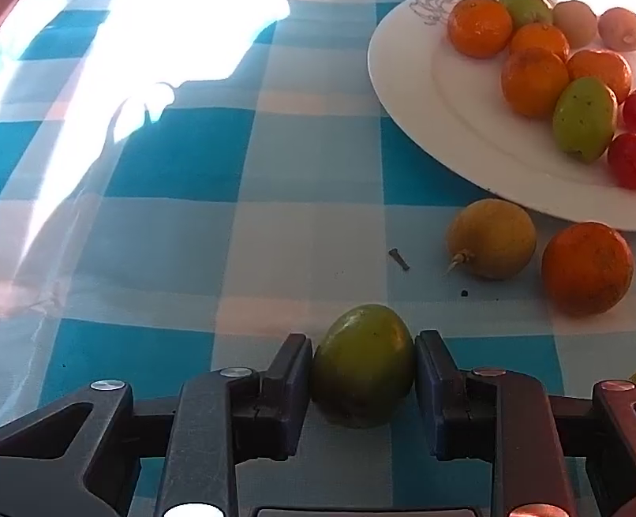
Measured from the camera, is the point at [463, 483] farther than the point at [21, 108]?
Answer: No
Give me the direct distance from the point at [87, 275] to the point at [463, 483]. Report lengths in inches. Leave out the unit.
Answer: 5.7
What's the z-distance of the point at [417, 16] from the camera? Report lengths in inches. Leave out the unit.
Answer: 11.3
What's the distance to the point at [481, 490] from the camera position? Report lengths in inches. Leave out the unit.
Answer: 6.2
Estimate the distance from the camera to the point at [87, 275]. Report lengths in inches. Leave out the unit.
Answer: 8.1
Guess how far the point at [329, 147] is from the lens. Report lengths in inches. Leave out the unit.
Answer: 9.6
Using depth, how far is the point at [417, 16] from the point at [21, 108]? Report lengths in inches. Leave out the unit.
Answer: 8.5
